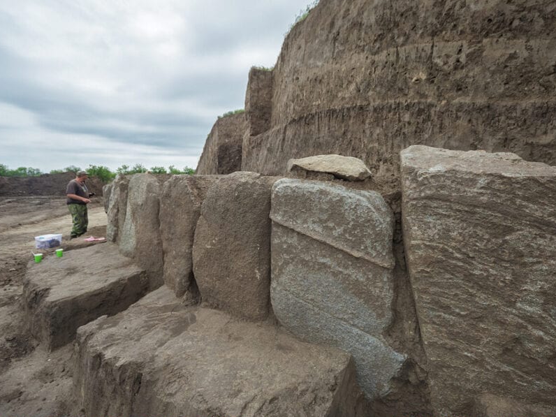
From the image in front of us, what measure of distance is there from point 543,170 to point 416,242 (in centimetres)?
53

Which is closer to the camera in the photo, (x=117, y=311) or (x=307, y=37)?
(x=117, y=311)

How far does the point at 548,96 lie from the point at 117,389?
293cm

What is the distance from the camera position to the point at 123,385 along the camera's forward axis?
1.49 metres

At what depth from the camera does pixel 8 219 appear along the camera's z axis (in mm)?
9291

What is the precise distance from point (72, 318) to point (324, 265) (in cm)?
209

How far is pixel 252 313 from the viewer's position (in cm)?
174

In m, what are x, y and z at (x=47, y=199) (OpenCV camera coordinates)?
(-10.74, -0.51, 14.62)

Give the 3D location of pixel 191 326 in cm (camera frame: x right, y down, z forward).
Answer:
(-48, 67, 175)

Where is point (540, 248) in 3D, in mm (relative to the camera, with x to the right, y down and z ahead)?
(956, 144, 954)

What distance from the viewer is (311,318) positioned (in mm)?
1506

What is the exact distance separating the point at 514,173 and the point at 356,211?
0.61 metres

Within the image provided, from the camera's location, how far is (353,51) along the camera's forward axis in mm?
3019

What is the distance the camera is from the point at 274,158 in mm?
4803

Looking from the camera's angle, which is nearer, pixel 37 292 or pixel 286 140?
pixel 37 292

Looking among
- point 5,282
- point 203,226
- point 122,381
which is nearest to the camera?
point 122,381

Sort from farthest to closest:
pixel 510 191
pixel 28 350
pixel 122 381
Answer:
pixel 28 350 > pixel 122 381 > pixel 510 191

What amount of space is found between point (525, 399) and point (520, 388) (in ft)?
0.16

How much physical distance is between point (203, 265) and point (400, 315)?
3.93 ft

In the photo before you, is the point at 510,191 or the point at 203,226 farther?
the point at 203,226

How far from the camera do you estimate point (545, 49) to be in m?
1.60

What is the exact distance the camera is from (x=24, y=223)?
845cm

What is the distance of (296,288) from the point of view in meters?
1.52
